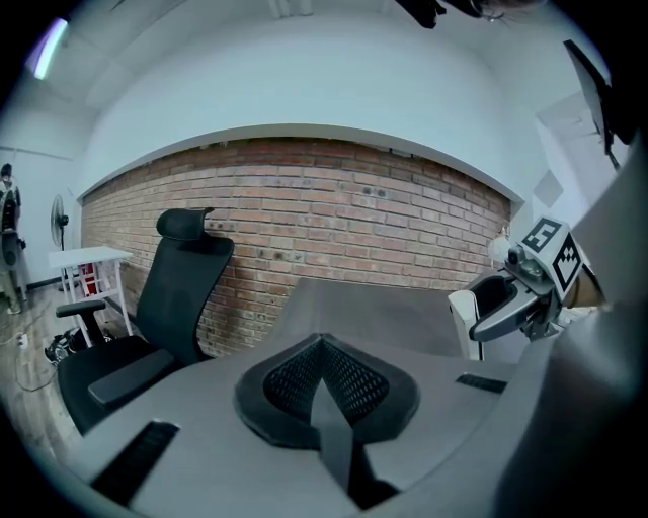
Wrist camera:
Query: Along the viewing direction, how far away is the point at [386, 159] in millimeters?
Result: 632 mm.
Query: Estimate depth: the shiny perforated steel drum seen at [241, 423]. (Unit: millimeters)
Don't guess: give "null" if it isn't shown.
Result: null
Query: What is the distance between the camera and the point at [208, 330] in millimeters?
Result: 809 mm.
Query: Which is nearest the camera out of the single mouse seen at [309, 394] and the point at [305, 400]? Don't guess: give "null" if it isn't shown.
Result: null
